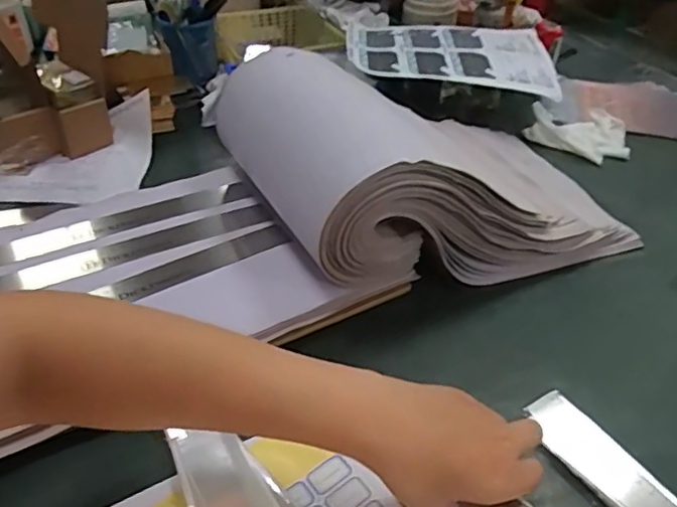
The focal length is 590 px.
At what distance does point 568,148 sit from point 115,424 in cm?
68.1

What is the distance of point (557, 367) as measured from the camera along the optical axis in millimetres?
509

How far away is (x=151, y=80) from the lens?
0.882 m

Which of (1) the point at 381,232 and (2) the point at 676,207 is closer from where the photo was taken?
(1) the point at 381,232

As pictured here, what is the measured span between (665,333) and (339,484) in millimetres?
348

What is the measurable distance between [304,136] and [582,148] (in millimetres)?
390

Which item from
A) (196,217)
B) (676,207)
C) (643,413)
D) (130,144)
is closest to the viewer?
(643,413)

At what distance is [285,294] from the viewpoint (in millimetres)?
571

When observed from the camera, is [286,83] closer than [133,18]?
Yes

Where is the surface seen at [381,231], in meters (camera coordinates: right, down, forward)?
(0.037, -0.019, 0.508)

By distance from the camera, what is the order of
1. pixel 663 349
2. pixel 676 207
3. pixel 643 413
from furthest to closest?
1. pixel 676 207
2. pixel 663 349
3. pixel 643 413

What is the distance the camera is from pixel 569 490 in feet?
1.394

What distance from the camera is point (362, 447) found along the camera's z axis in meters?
0.327

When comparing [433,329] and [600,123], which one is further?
[600,123]

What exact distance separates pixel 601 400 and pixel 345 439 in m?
0.273

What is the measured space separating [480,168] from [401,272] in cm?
18.2

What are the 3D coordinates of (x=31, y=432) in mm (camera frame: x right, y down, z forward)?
(-221, 129, 426)

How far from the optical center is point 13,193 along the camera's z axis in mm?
688

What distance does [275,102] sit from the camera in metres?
0.614

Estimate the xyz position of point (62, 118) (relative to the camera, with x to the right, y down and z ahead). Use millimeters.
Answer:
(-337, -166, 724)

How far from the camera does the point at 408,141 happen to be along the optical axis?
0.645 metres

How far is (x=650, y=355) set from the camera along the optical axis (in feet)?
1.751

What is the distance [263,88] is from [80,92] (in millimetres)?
266
